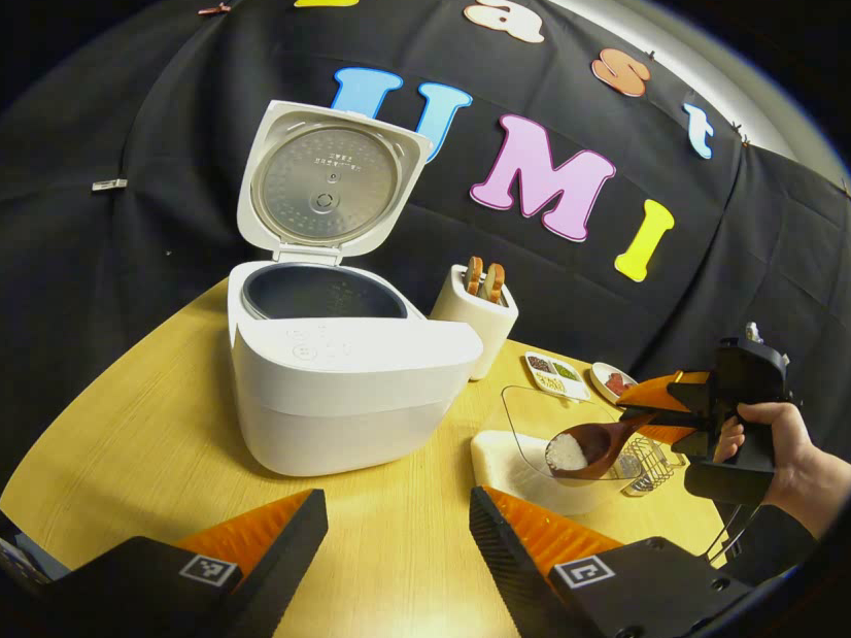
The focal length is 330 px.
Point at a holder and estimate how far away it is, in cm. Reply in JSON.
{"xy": [490, 316], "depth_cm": 51.7}
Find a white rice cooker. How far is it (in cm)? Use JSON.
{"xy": [348, 368], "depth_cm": 23.6}
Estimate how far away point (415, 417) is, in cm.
31.2
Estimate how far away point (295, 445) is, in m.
0.28
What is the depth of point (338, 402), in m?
0.25
